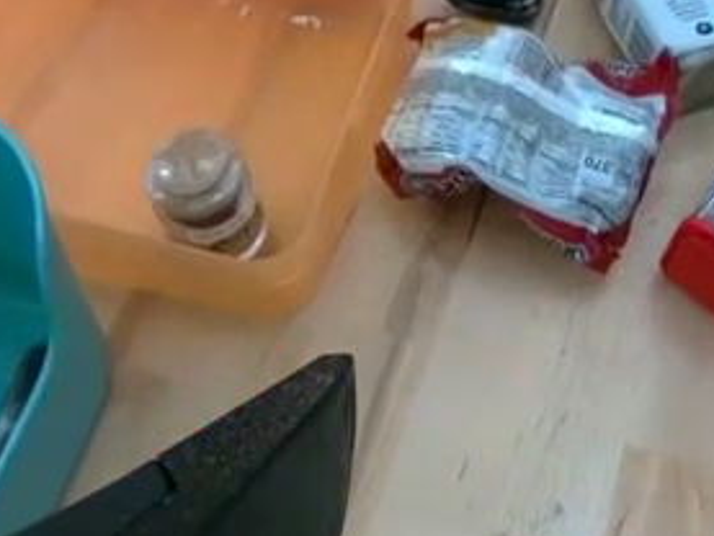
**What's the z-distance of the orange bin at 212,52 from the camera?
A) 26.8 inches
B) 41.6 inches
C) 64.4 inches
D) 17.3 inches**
D)

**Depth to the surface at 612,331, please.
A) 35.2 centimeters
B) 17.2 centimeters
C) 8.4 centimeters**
A)

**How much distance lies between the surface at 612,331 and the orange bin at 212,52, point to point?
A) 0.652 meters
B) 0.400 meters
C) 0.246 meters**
C)

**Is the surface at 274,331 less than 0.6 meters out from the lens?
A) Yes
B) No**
A)

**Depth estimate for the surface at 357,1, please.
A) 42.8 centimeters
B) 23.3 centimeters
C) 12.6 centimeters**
A)

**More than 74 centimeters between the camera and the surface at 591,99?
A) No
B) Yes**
A)

